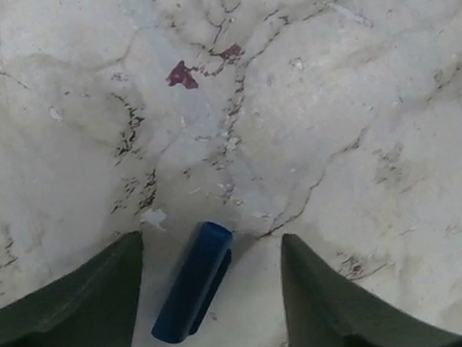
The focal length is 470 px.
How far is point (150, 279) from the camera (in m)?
0.16
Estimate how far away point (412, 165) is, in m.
0.17
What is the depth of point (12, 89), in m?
0.13
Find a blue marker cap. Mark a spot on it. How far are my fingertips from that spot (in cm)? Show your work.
Where the fingertips would meet: pixel (209, 244), depth ~ 14.9 cm
Blue marker cap: pixel (192, 282), depth ~ 15.5 cm
Ahead = object depth - fingertip depth = 15.5 - 14.9 = 0.6 cm
Right of the fingertips ~ -0.6 cm
Down from the fingertips ~ 1.3 cm
Straight-line distance = sqrt(ahead**2 + right**2 + down**2) = sqrt(0.6**2 + (-0.6)**2 + 1.3**2) = 1.6 cm
